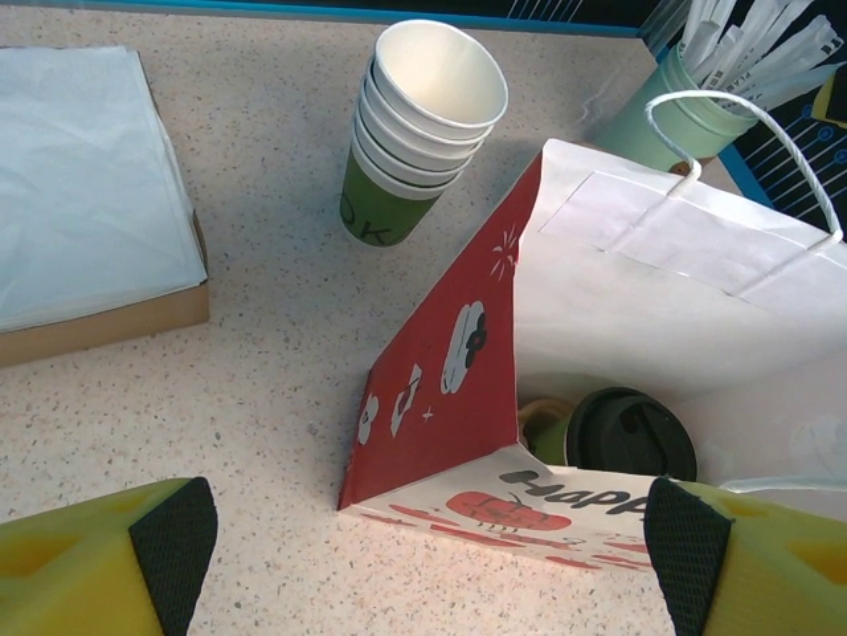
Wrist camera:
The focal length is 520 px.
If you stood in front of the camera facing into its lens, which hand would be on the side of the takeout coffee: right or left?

Left

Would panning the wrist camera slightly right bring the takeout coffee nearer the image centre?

Yes

